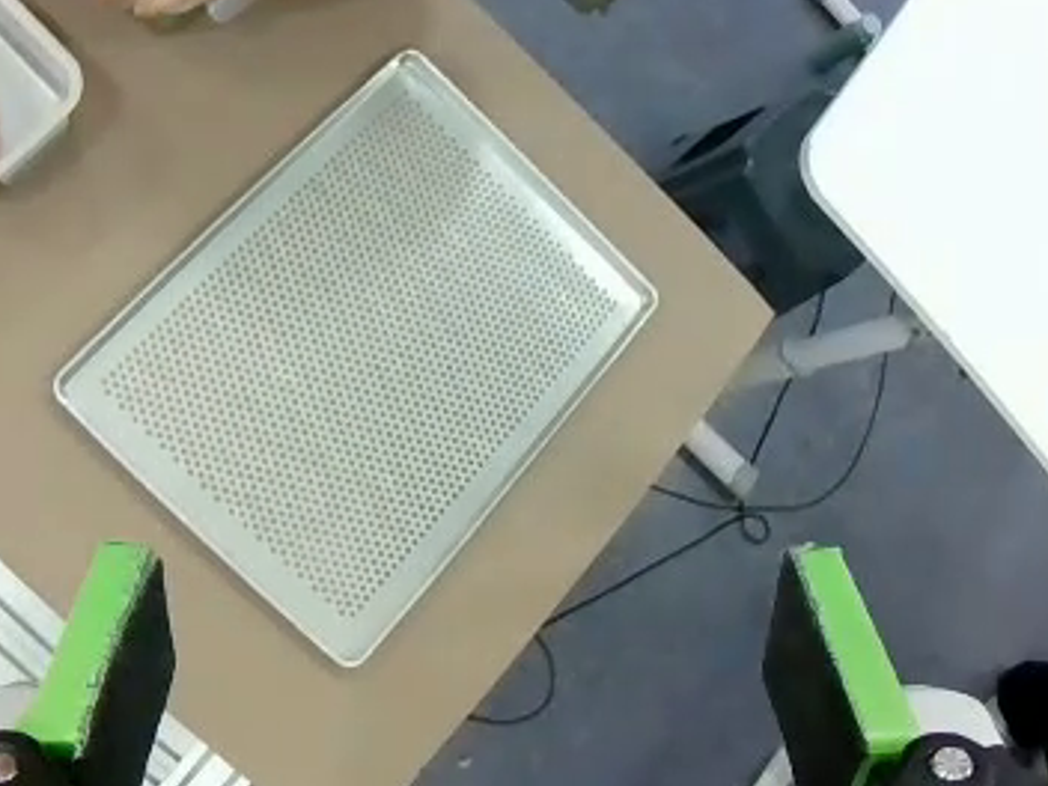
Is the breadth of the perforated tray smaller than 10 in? no
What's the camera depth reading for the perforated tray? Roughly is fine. 32 in
